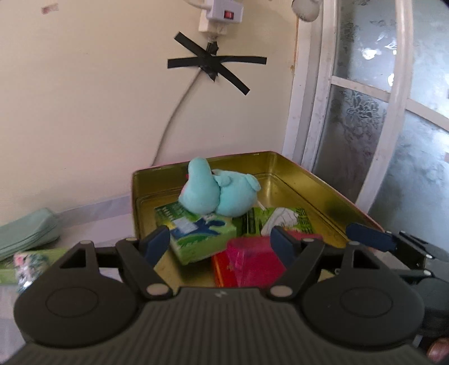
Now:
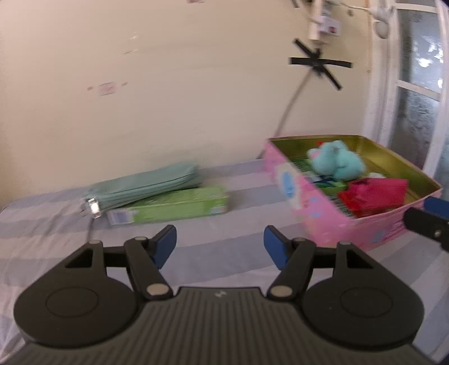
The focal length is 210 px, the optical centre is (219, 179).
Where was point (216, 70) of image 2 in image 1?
[70, 91]
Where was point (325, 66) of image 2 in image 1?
[225, 64]
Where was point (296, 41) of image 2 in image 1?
[180, 36]
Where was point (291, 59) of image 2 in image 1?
[168, 61]
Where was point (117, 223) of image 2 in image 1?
out of view
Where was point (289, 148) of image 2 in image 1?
[167, 179]
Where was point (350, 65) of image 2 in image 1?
[264, 61]
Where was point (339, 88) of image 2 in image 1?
[247, 91]
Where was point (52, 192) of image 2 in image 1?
out of view
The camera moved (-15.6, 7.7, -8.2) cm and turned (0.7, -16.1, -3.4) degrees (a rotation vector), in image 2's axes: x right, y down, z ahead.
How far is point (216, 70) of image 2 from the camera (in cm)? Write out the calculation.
In image 1: (70, 91)
Lens distortion: too large to triangulate
Depth by eye ≈ 41.1 cm
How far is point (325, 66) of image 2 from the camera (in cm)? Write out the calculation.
In image 1: (225, 64)
Lens distortion: too large to triangulate
Depth by eye ≈ 46.0 cm
